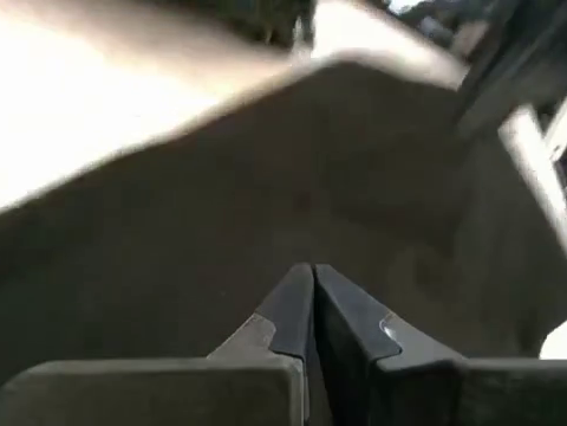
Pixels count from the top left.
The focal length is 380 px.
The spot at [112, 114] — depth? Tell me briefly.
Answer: Looks like 264 millimeters.
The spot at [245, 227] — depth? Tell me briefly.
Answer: Looks like 247 millimeters.
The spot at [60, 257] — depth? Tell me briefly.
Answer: Looks like 193 millimeters.
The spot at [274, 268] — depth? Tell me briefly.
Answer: Looks like 237 millimeters.
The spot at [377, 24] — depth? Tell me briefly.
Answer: Looks like 560 millimeters.
